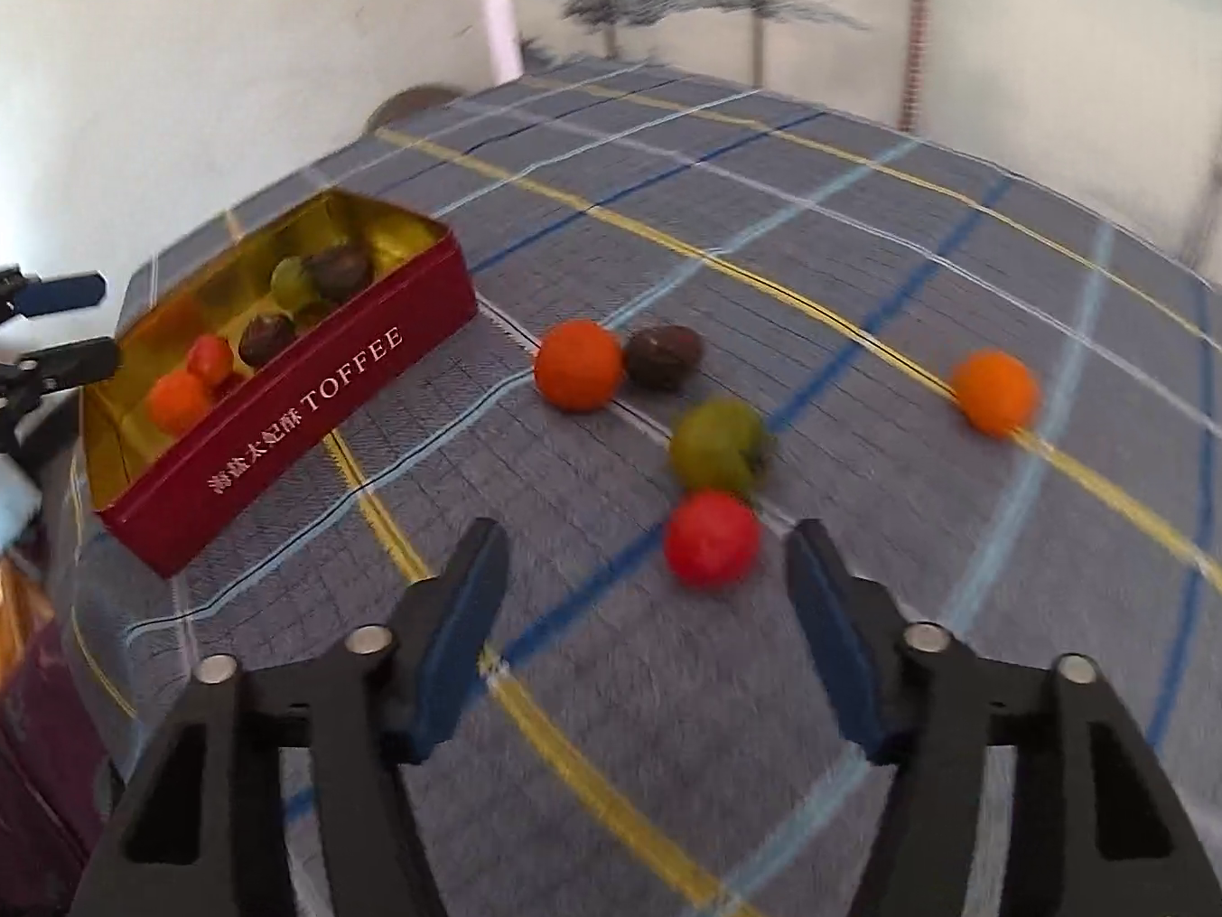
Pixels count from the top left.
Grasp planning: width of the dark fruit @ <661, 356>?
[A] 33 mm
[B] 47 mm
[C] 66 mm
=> [A]
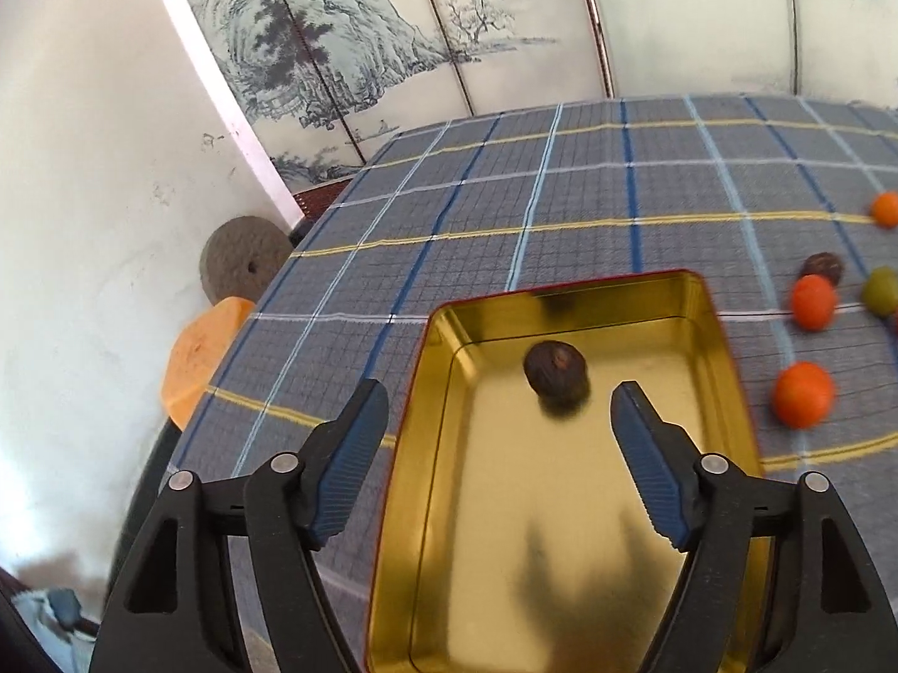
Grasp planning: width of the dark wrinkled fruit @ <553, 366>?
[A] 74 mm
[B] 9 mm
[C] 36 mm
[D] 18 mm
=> [C]
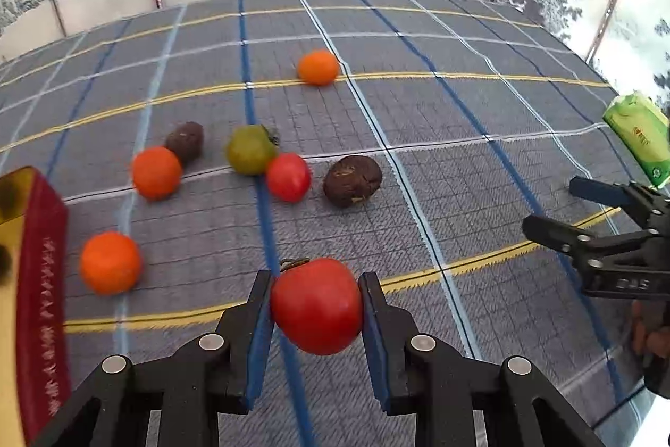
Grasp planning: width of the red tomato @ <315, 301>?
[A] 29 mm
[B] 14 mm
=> [A]
